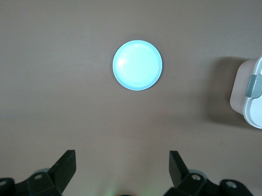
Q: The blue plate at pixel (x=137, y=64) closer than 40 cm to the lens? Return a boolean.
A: false
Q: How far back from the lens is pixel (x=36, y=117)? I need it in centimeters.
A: It's about 67.1 cm away.
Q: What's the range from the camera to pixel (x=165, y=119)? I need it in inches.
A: Roughly 25.0 in from the viewpoint.
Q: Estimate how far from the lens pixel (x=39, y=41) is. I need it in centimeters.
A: 61.9 cm, roughly.
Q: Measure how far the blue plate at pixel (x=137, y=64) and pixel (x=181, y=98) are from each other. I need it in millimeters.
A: Approximately 213 mm.
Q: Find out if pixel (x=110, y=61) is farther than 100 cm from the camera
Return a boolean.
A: false
